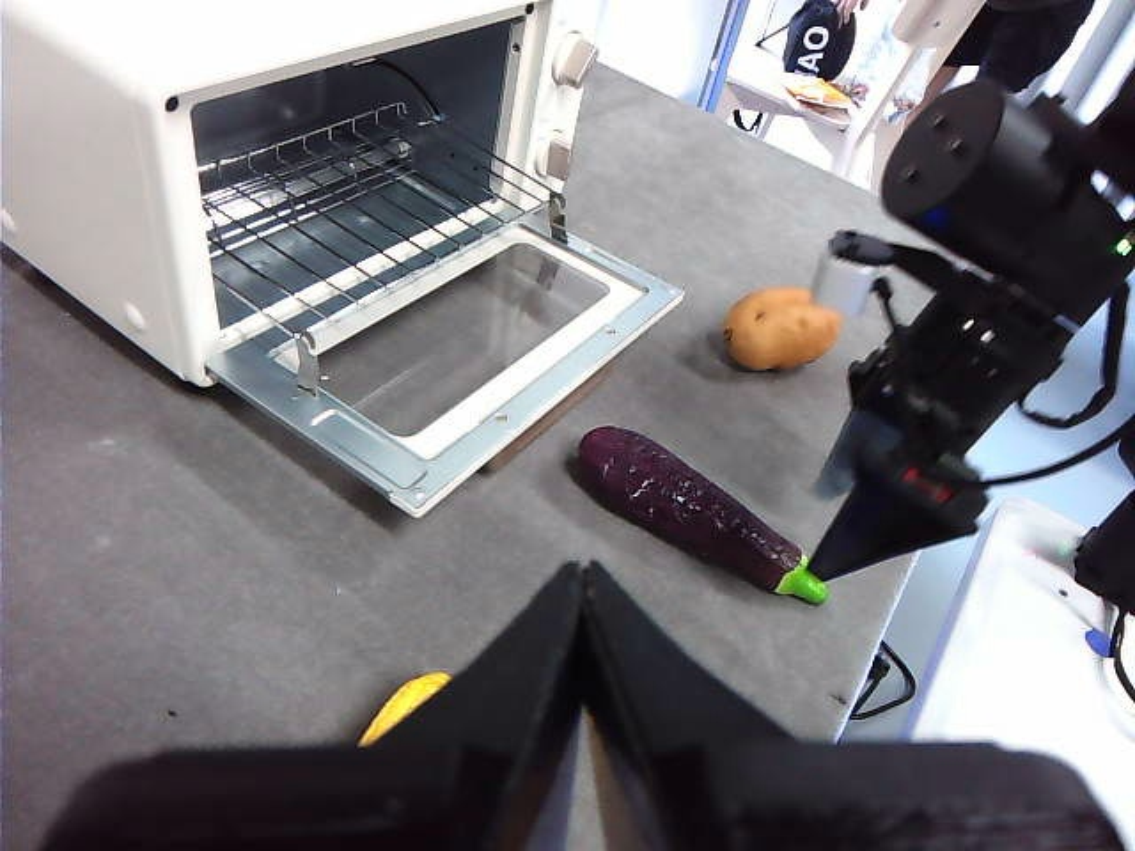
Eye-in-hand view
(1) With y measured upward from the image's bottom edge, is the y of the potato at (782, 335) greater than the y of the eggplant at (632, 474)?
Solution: yes
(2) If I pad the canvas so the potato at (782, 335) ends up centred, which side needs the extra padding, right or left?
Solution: right
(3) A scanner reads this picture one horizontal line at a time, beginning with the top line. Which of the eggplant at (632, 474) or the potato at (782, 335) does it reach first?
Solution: the potato
